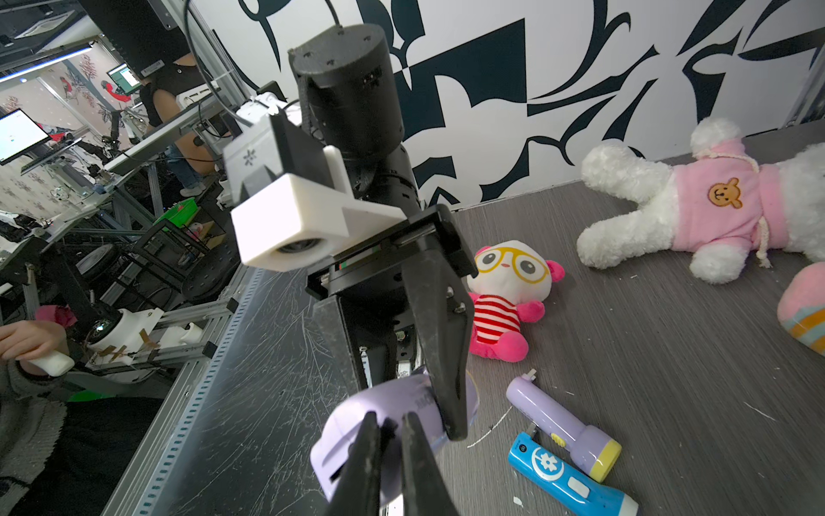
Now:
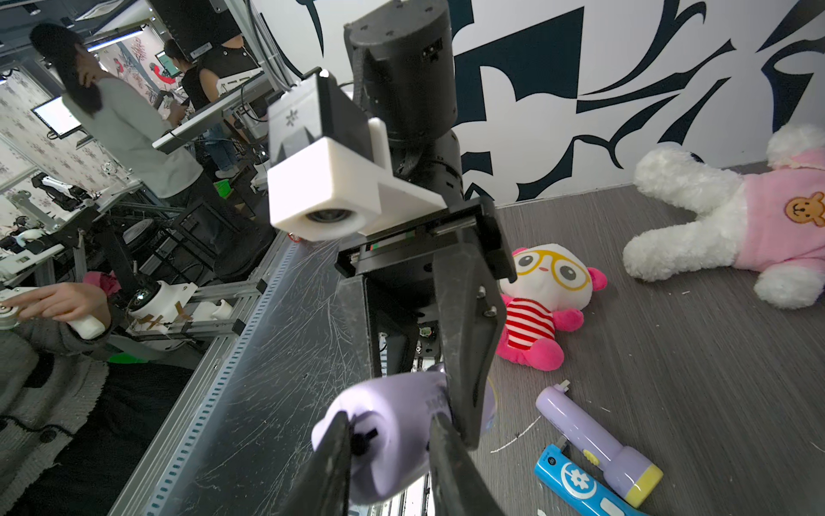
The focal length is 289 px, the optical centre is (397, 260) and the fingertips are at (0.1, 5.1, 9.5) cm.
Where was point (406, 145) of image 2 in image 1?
[360, 164]
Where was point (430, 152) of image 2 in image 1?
[383, 167]
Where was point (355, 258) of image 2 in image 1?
[326, 279]
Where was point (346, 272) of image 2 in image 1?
[319, 295]
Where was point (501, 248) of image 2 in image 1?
[460, 249]
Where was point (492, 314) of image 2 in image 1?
[462, 310]
